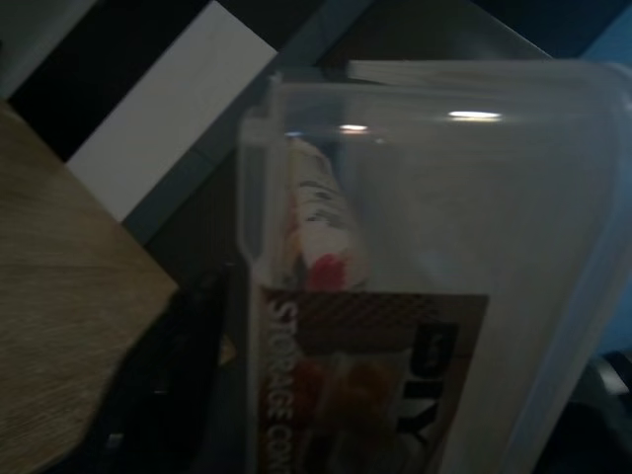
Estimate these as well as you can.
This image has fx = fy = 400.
(1) How far from the camera would you say point (237, 64) is in centimetres?
Solution: 59.1 cm
(2) What depth does the camera see point (531, 459) at in centimetres?
Solution: 6.4 cm
(3) How long would a straight line from point (531, 459) to point (463, 324) be in centimetres?
Solution: 2.5 cm
(4) At what distance from the camera does point (135, 262) appear in centimetres?
Solution: 50.1 cm
(5) How far does point (463, 324) lie from the point of view of this shot in centimetres?
Solution: 6.2 cm
(6) How far is point (62, 166) from me, looking through this camera in centimetres?
Solution: 58.9 cm
(7) depth of point (205, 54)
Measure in centimetres.
Solution: 60.3 cm
(8) How far from the camera would you say point (296, 319) is in centimetres?
Solution: 6.0 cm
